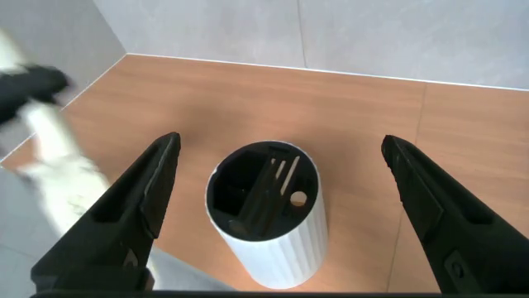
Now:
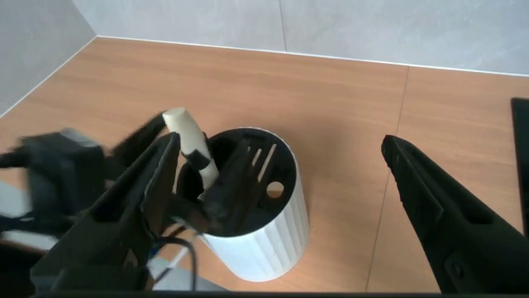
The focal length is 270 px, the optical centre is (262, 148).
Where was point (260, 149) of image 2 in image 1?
[284, 161]
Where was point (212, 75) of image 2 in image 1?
[235, 90]
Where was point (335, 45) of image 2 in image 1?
[354, 62]
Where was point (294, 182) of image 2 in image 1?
[316, 192]
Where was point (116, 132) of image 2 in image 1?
[145, 143]
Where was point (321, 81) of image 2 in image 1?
[339, 97]
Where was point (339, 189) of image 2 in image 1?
[357, 202]
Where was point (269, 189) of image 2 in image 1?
[293, 198]
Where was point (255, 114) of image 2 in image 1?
[276, 128]
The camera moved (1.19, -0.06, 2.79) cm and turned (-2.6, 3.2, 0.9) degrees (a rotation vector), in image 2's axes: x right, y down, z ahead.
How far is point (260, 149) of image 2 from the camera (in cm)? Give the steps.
In image 1: (284, 161)
Lens distortion: small
With the camera's turn undone = (284, 161) rotated by (2.6, -3.2, -0.9) degrees = (269, 148)
Disparity in x = 269 - 260 = 9 px, too small to triangulate
Depth ≈ 33.6 cm
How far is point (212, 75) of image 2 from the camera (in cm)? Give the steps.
In image 1: (235, 90)
Lens distortion: small
With the camera's turn undone = (235, 90) rotated by (2.6, -3.2, -0.9) degrees = (218, 77)
Disparity in x = 218 - 212 = 6 px, too small to triangulate
Depth ≈ 79.7 cm
